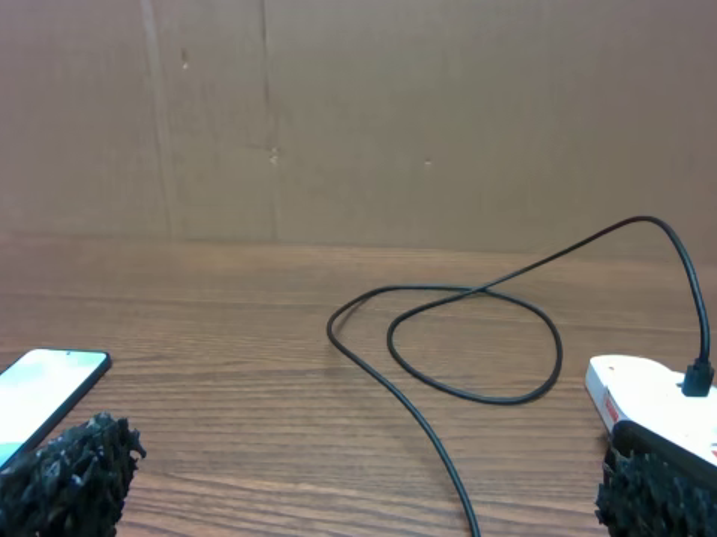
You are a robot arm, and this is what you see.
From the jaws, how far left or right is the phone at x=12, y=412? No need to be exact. 26 centimetres to the left
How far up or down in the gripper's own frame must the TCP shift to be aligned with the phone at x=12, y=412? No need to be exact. 17 centimetres down
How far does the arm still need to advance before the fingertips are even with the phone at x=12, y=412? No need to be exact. About 20 centimetres
